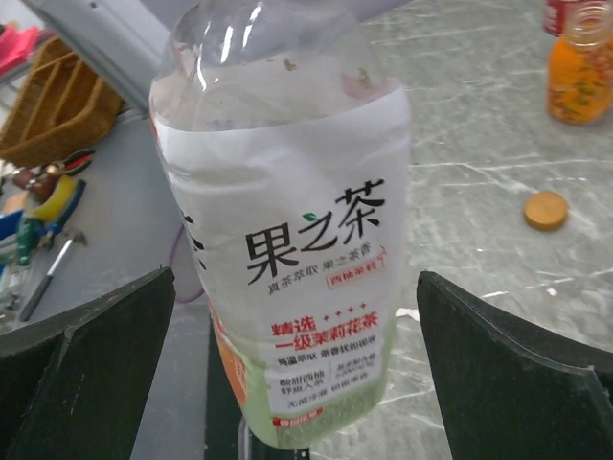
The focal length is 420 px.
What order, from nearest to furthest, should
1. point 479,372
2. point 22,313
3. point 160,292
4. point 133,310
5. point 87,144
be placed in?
point 479,372
point 133,310
point 160,292
point 22,313
point 87,144

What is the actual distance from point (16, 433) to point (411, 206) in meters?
0.456

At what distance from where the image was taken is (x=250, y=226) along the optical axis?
12.2cm

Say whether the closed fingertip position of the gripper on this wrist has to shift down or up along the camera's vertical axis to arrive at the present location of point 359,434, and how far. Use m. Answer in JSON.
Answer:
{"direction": "down", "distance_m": 0.177}

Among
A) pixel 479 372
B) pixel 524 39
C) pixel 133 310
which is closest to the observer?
pixel 479 372

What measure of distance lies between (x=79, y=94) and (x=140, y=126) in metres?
0.206

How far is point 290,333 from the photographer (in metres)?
0.140

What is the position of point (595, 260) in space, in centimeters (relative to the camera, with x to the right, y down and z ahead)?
(27.0, 2.8, 38.3)

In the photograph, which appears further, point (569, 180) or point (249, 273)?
point (569, 180)

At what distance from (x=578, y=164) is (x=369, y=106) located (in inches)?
16.27

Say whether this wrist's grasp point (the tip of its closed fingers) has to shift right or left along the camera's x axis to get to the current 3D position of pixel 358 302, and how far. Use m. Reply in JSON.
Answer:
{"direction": "right", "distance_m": 0.023}

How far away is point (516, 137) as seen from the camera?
0.476 m

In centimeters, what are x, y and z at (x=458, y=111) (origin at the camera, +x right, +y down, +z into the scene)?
(19.3, -15.1, 52.6)

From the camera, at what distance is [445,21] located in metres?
0.612

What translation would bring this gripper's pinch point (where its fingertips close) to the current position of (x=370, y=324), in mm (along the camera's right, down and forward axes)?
(28, 16, 0)

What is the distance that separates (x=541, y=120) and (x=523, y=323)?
1.511 ft

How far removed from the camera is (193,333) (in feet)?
1.720

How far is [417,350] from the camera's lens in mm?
410

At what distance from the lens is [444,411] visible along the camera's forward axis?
0.388ft

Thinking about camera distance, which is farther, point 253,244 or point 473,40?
point 473,40

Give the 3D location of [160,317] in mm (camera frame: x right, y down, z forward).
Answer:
(-48, 29, 138)

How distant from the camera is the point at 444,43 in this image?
23.29 inches

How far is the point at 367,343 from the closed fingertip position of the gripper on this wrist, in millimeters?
36

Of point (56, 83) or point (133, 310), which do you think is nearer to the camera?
point (133, 310)

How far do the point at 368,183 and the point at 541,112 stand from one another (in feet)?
1.472

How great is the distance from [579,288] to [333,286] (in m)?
0.343

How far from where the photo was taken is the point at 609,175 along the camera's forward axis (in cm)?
41.3
